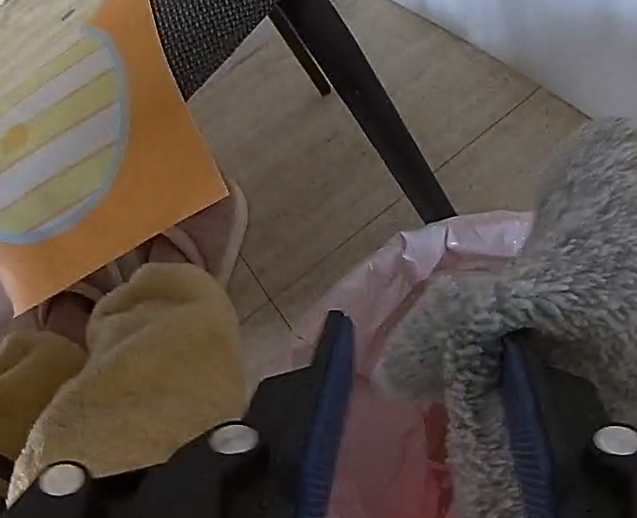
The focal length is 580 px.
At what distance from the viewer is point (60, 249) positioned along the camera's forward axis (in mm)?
221

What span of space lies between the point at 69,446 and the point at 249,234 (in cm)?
48.8

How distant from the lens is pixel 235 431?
86mm

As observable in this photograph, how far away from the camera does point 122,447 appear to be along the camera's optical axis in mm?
336

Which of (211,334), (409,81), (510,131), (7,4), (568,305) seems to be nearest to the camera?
(568,305)

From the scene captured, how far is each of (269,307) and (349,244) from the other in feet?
0.410

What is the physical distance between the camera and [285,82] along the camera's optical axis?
914mm

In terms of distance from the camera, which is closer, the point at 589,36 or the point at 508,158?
the point at 589,36

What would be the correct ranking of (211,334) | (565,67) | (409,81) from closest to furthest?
(211,334) < (565,67) < (409,81)

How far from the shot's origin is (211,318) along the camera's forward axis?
54.0 centimetres

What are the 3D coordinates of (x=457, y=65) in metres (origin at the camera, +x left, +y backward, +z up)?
(-0.199, -0.791, 0.282)

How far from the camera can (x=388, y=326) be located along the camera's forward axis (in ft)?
1.122

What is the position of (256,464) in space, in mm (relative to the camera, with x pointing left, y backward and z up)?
(10, -81, -30)

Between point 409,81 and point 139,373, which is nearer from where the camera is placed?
point 139,373

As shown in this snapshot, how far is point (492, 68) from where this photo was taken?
761 mm

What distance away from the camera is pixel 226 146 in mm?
886

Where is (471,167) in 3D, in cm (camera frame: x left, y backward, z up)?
(-18.9, -69.4, 11.3)

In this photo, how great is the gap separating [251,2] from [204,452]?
0.600 ft

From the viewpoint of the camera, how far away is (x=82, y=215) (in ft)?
0.716

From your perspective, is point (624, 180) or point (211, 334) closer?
point (624, 180)

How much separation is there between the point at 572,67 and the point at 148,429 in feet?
1.946

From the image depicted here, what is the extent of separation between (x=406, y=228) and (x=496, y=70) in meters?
0.277

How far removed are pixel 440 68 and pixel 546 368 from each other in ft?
2.552
